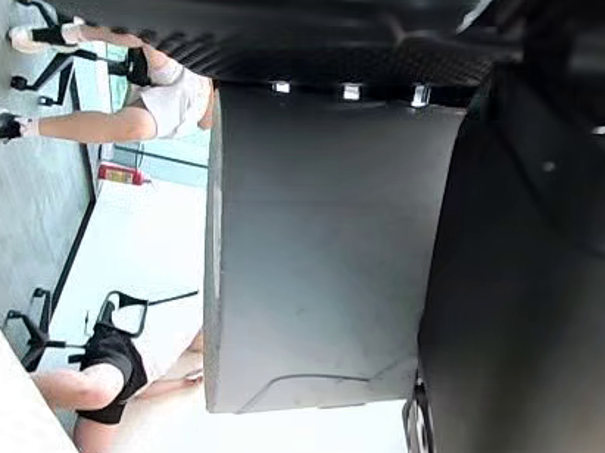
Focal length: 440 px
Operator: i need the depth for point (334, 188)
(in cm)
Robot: Roughly 7.9 cm.
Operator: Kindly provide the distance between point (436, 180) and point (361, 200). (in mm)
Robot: Roughly 15 mm.
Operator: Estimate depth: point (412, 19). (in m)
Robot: Roughly 0.047 m.
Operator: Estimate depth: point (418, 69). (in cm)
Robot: Roughly 6.7 cm.
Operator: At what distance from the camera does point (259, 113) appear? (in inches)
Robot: Roughly 3.1 in.
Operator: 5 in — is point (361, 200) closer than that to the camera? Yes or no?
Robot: Yes.
